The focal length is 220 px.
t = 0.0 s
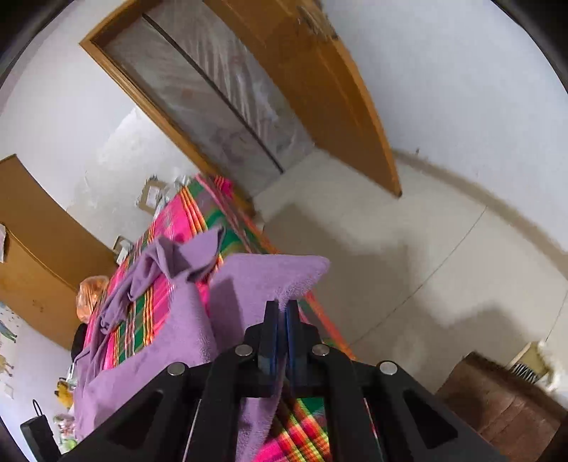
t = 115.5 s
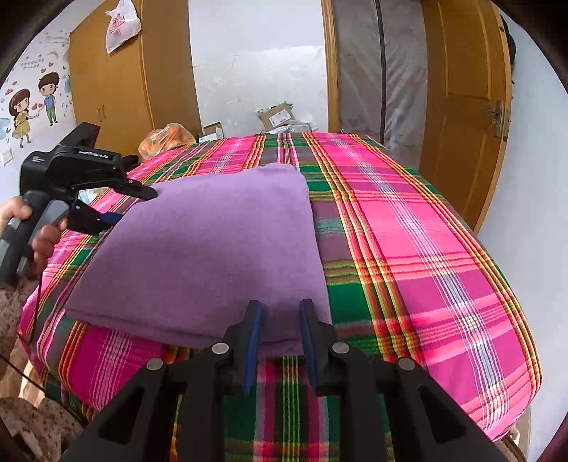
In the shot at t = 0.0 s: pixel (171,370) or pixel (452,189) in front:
pixel (171,370)
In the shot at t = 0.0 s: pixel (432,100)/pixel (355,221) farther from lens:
pixel (355,221)
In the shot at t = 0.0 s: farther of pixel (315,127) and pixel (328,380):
pixel (315,127)
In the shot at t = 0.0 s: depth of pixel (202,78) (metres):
1.132
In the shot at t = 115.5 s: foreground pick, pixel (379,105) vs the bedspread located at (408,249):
bedspread located at (408,249)
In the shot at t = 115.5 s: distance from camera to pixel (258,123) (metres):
1.360
